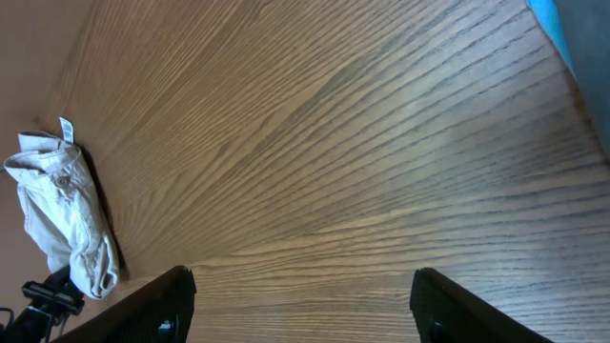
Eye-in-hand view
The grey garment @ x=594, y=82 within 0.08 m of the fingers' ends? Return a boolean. False
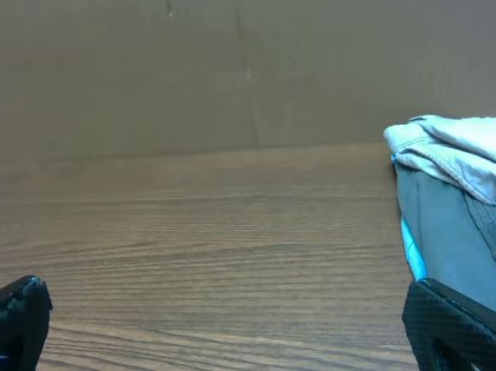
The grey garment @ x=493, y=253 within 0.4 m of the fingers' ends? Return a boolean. True
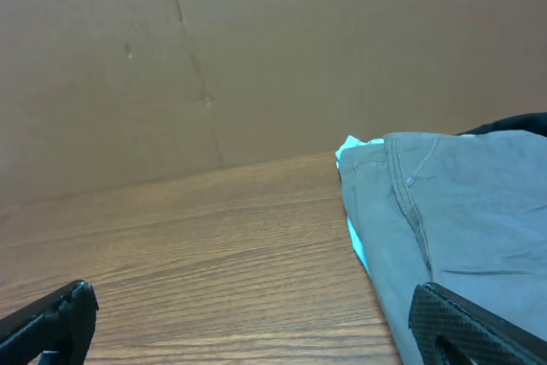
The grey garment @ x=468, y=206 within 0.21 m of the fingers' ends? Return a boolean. False
